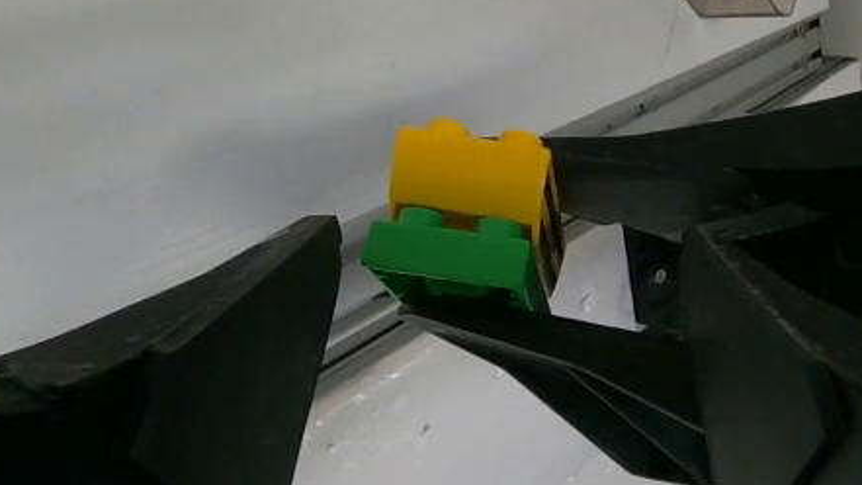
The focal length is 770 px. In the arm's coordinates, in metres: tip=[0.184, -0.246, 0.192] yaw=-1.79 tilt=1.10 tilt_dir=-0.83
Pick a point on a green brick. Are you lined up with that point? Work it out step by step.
Green brick: at (448, 261)
Where the gripper would land, going straight down: (504, 239)
Error right in the picture ≈ -0.007 m
Error up in the picture ≈ -0.004 m
Picture right, in the arm's axes = (cos(yaw), sin(yaw)) = (cos(-1.79), sin(-1.79)) = (-0.217, -0.976)
Picture up, in the arm's axes = (-sin(yaw), cos(yaw)) = (0.976, -0.217)
Move = error right * picture right + error up * picture up = -0.007 * (-0.217, -0.976) + (-0.004) * (0.976, -0.217) = (-0.002, 0.008) m
Target = tip + move = (0.184, -0.246) + (-0.002, 0.008) = (0.182, -0.238) m
Length of the move = sqrt((-0.002)^2 + 0.008^2) = 0.008 m
Lined up (within 0.02 m)? 0.008 < 0.02, so yes
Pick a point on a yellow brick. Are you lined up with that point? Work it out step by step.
Yellow brick: at (472, 167)
Where the gripper would land, going straight down: (504, 239)
Error right in the picture ≈ -0.001 m
Error up in the picture ≈ 0.013 m
Picture right, in the arm's axes = (cos(yaw), sin(yaw)) = (cos(-1.79), sin(-1.79)) = (-0.217, -0.976)
Picture up, in the arm's axes = (-sin(yaw), cos(yaw)) = (0.976, -0.217)
Move = error right * picture right + error up * picture up = -0.001 * (-0.217, -0.976) + 0.013 * (0.976, -0.217) = (0.013, -0.002) m
Target = tip + move = (0.184, -0.246) + (0.013, -0.002) = (0.197, -0.248) m
Length of the move = sqrt(0.013^2 + (-0.002)^2) = 0.013 m
Lined up (within 0.02 m)? 0.013 < 0.02, so yes
